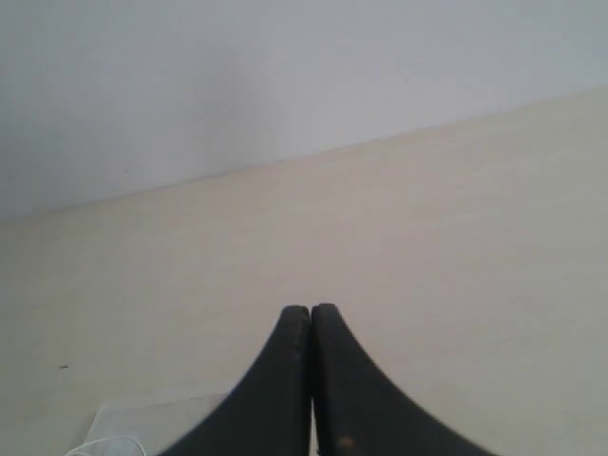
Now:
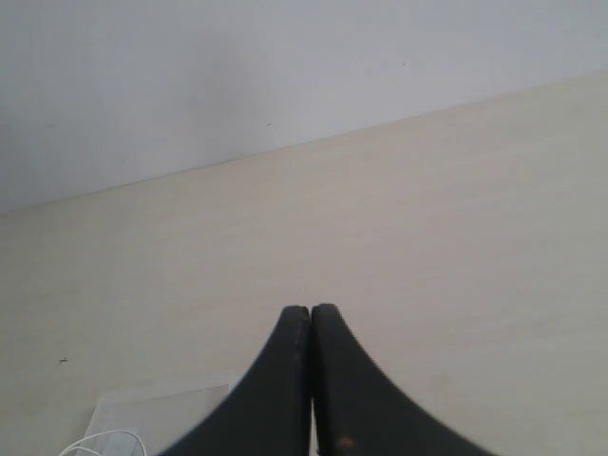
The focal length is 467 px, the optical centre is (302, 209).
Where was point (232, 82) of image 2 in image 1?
[233, 94]
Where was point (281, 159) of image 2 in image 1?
[281, 169]
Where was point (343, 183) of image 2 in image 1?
[342, 194]
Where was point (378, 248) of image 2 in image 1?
[377, 257]
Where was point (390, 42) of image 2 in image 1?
[389, 56]
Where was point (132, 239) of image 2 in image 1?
[133, 248]
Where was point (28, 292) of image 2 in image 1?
[28, 300]
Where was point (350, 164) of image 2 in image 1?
[349, 175]
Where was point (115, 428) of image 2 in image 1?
[115, 435]
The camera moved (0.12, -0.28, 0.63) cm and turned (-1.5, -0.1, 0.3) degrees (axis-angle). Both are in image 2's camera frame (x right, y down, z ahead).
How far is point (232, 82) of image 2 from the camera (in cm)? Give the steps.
Match in image 1: (233, 94)
Lens distortion: small
Corrected for the turn = (233, 94) rotated by (1.5, 0.1, -0.3) degrees = (233, 81)
Parallax in x = 233 - 232 = 1 px, too small to triangulate
Estimated depth ≈ 68.3 cm
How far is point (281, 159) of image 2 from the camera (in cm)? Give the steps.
Match in image 1: (281, 169)
Lens distortion: small
Corrected for the turn = (281, 169) rotated by (1.5, 0.1, -0.3) degrees = (282, 157)
Parallax in y = 157 - 159 = -2 px, too small to triangulate
Estimated depth ≈ 70.4 cm
